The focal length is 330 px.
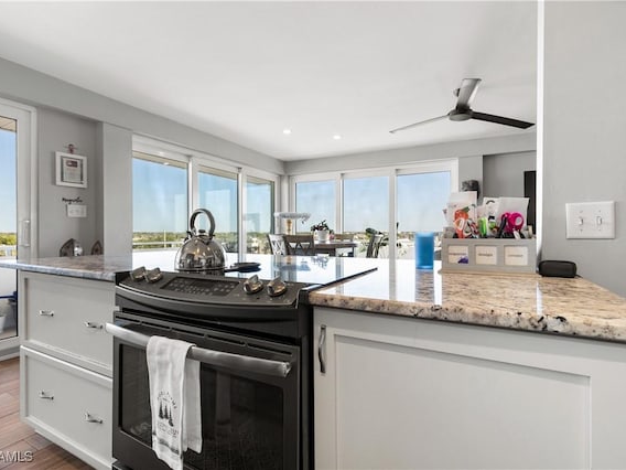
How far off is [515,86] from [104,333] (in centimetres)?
373

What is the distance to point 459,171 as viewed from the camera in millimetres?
5184

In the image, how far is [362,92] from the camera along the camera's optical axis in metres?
3.27

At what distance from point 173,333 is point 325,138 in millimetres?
4328

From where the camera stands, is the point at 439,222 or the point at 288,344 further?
the point at 439,222

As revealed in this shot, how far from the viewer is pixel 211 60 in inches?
104

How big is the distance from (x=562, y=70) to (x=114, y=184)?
380 centimetres

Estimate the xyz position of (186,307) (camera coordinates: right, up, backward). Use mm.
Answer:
(-375, -214, -979)

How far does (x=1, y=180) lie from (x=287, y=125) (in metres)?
2.95

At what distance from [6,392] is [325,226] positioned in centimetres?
350

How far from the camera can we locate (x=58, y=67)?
279 centimetres

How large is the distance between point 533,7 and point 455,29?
442 millimetres

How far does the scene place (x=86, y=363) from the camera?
4.49ft

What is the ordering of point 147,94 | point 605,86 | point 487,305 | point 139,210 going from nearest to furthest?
point 487,305 < point 605,86 < point 147,94 < point 139,210

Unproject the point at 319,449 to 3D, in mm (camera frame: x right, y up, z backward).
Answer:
(15, -546, -844)

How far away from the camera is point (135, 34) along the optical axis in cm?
230

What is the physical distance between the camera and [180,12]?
6.81 feet

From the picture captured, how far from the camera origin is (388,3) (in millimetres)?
2018

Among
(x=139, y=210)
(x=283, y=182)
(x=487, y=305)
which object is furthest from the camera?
(x=283, y=182)

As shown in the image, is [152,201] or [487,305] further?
[152,201]

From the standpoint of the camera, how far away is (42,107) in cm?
303

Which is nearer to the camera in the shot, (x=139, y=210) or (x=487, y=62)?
(x=487, y=62)

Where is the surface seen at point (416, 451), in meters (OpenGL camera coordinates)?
(0.23, -0.49, -0.75)
